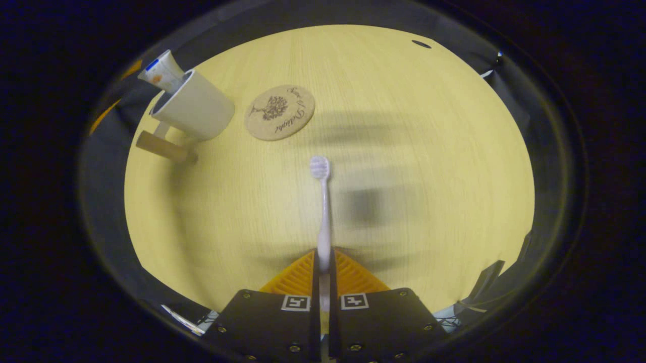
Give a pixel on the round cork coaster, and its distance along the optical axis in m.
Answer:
[279,112], 0.203 m

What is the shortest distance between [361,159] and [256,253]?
0.19 meters

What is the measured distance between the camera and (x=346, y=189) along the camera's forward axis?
18.5cm

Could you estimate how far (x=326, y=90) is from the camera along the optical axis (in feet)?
0.64

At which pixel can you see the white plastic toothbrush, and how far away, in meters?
(323, 212), 0.176 meters

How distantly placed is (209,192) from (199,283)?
0.20 m

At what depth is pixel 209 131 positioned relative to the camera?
0.20 m

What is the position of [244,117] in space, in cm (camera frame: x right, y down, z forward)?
(-11.4, -14.0, 21.2)

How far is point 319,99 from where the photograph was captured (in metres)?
0.20

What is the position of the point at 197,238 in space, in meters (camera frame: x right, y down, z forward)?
(-0.200, 0.077, 0.214)

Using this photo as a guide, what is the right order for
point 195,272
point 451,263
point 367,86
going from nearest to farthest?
point 451,263
point 367,86
point 195,272

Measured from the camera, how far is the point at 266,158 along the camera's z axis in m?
0.20

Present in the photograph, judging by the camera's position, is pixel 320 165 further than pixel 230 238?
No

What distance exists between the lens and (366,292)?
8.3 centimetres

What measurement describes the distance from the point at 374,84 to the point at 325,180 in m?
0.18

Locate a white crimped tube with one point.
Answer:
(162,71)

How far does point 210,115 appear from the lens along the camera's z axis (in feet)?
0.55

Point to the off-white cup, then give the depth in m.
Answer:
(194, 107), 0.135 m

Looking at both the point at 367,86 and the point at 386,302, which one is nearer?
the point at 386,302

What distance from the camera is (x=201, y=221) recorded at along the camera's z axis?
0.702 feet

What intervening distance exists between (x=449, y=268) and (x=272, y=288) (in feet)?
0.74
